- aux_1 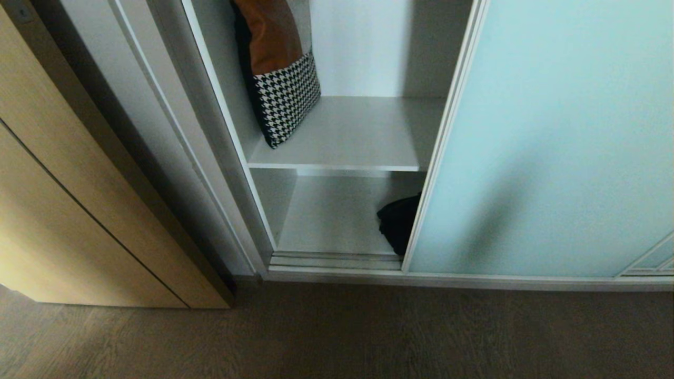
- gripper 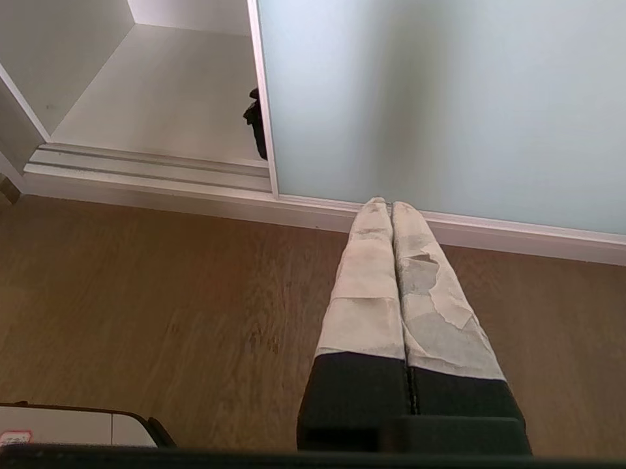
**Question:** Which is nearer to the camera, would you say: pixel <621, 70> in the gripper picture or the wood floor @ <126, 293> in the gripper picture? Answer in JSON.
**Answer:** {"result": "pixel <621, 70> in the gripper picture"}

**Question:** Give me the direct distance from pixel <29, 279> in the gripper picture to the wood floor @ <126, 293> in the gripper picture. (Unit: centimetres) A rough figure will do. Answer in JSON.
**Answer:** {"result_cm": 19}

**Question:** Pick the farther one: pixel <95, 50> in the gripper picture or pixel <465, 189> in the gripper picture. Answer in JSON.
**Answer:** {"result": "pixel <95, 50> in the gripper picture"}

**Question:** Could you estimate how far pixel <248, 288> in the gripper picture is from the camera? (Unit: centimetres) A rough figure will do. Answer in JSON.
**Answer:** {"result_cm": 83}

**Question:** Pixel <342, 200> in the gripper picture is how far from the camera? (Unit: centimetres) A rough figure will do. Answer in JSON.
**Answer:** {"result_cm": 84}

